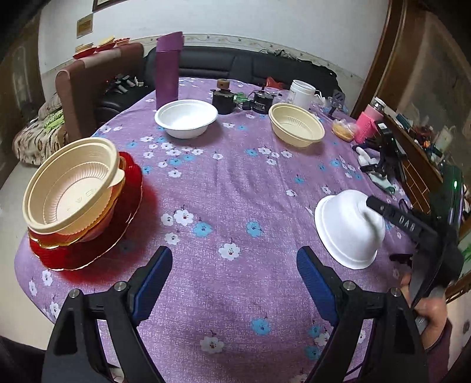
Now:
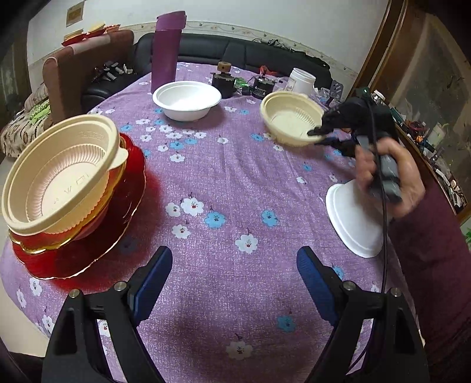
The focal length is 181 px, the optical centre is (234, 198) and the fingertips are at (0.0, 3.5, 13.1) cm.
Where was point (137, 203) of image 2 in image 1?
[134, 214]
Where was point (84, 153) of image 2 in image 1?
[93, 169]
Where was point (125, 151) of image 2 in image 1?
[122, 172]
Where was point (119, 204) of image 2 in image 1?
[119, 213]
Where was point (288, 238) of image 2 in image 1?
[270, 248]
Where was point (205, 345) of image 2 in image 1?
[182, 336]
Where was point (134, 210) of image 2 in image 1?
[131, 219]
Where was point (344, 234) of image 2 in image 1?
[331, 246]
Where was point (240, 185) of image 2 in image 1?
[229, 198]
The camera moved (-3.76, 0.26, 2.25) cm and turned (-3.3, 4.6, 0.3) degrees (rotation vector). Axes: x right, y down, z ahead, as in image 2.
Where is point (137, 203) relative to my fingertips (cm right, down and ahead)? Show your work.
Same point in image 1: (134, 214)
Lens distortion: too large to triangulate
Estimated depth ~ 14.4 cm
Right of the camera ~ -8.6 cm
Down from the camera ~ 0.5 cm
Offset = (right, down, depth) - fingertips = (-8.6, 0.5, 14.4) - (0.0, 3.5, 13.1) = (-8.6, -3.0, 1.3) cm
Between the fingers? no
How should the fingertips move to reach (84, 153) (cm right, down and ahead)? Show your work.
Same point in image 1: (93, 169)
Lens distortion: too large to triangulate
Estimated depth ~ 14.9 cm
Right of the camera ~ -17.2 cm
Down from the camera ~ -5.2 cm
Offset = (right, down, depth) - fingertips = (-17.2, -5.2, 14.9) - (0.0, 3.5, 13.1) = (-17.2, -8.7, 1.8) cm
Between the fingers? no
